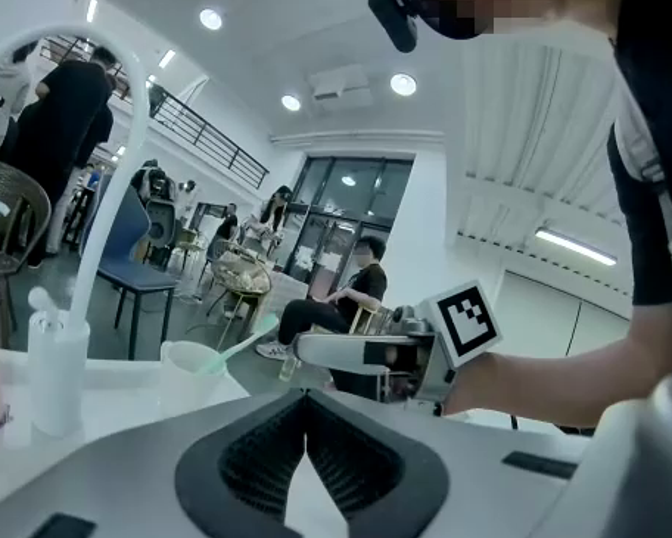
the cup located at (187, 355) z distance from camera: 0.23 m
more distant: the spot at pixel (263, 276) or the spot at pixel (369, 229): the spot at pixel (369, 229)
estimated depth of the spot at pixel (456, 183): 2.40 m
